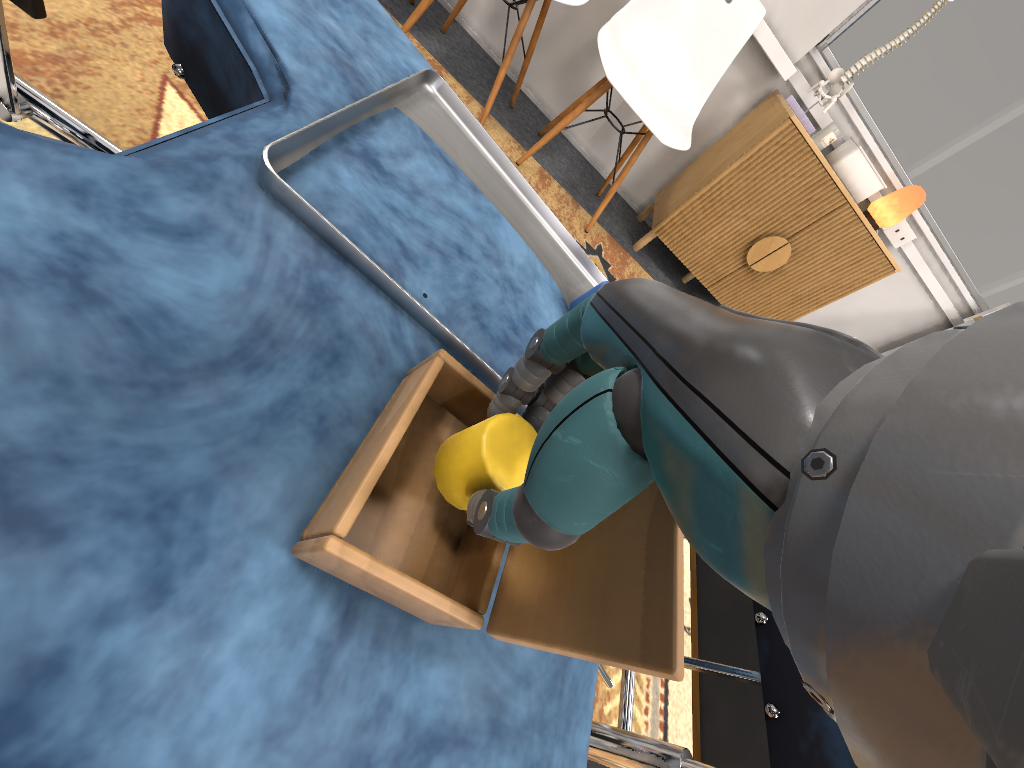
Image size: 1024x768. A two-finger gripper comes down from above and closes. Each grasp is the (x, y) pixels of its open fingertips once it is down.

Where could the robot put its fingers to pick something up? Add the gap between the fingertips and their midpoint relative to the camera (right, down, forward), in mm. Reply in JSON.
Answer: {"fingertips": [[343, 96], [374, 128]], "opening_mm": 25, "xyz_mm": [-107, -190, 276]}

